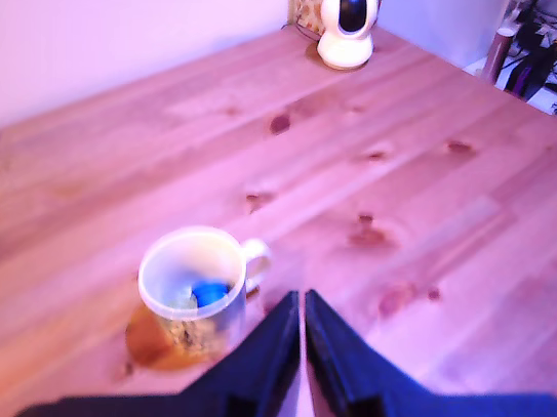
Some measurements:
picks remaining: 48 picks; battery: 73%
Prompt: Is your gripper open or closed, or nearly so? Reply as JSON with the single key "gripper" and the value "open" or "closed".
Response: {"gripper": "closed"}

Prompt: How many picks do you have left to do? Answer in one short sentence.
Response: I have 48 picks left to do.

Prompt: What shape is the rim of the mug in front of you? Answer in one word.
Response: Round

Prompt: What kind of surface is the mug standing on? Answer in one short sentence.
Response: The mug is standing on a wooden surface with visible knots.

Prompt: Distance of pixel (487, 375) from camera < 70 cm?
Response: Yes.

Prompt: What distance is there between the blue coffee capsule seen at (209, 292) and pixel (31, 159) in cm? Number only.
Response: 32.7

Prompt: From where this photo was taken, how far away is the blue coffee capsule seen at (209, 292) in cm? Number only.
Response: 40.2

